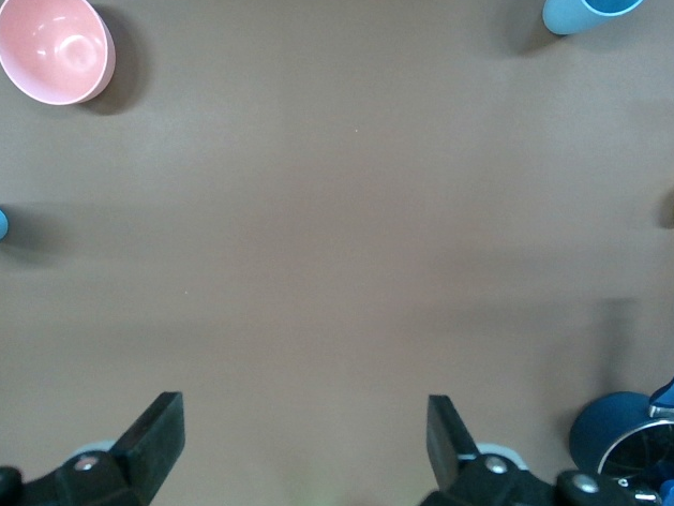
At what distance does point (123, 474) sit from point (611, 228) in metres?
0.646

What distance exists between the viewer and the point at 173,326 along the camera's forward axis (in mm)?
623

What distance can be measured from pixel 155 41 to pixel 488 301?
0.578 metres

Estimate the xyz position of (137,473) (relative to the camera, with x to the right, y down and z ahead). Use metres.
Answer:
(-0.056, 0.062, 0.115)

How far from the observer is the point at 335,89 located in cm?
54.6

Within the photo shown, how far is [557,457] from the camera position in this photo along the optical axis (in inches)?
25.64

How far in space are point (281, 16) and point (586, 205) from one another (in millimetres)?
481

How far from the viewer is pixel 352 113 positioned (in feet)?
1.809

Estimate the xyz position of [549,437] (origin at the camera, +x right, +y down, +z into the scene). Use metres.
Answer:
(0.333, 0.290, 0.644)

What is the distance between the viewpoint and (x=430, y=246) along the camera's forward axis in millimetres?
586

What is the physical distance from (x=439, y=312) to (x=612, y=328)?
0.838 feet

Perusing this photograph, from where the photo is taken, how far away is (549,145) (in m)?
0.553

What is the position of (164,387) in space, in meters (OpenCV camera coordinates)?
(-0.270, 0.211, 0.645)

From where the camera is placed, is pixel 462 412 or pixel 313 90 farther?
pixel 462 412

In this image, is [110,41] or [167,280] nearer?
[110,41]

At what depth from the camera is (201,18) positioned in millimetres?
532

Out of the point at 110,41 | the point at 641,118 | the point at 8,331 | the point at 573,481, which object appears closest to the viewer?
the point at 573,481

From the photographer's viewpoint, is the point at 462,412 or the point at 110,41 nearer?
the point at 110,41

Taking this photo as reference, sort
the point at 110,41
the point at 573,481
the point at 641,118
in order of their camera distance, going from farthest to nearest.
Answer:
the point at 641,118 > the point at 110,41 > the point at 573,481

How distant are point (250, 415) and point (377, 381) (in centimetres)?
20.9

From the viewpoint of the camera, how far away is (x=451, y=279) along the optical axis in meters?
0.595

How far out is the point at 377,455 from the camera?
65.9cm

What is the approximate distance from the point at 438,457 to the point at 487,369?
21.27 inches
